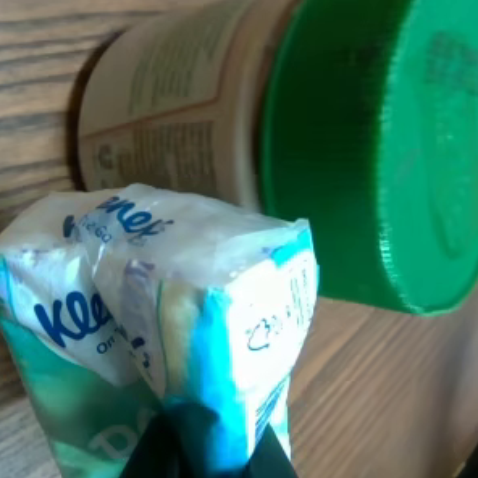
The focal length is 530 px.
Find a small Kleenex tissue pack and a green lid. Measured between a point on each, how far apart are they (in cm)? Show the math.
Small Kleenex tissue pack: at (150, 283), depth ≈ 6.8 cm
Green lid: at (391, 115), depth ≈ 7.6 cm
Offset in the image plane ≈ 4.2 cm
Depth offset = 7.6 - 6.8 = 0.8 cm
Total distance = sqrt(offset in the image plane^2 + depth offset^2) = sqrt(4.2^2 + 0.8^2) = 4.3 cm
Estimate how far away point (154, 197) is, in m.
0.08
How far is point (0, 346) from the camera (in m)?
0.13
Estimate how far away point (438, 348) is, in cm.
33.8
